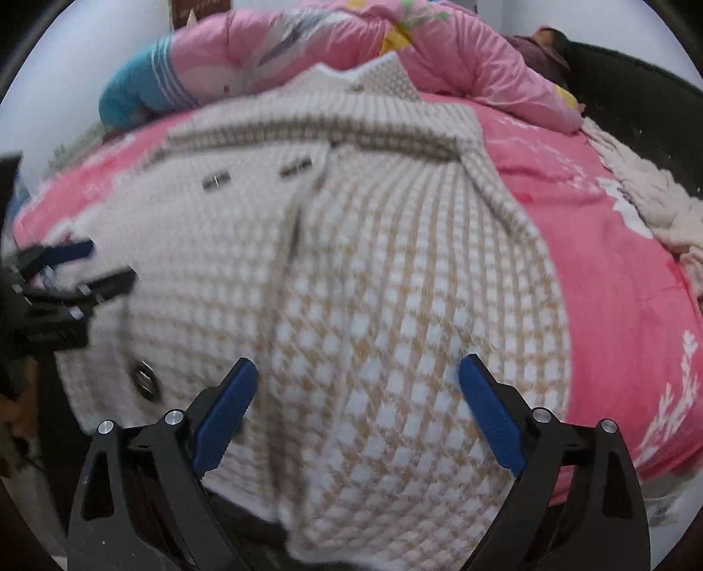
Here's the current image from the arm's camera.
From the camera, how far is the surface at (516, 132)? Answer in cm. 38.2
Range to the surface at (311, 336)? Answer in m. 0.117
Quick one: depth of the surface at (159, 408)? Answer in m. 0.108
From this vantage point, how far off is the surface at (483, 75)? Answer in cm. 43.4
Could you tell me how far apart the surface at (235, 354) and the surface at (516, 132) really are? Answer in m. 0.542
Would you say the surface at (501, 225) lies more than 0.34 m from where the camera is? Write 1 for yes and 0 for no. 0
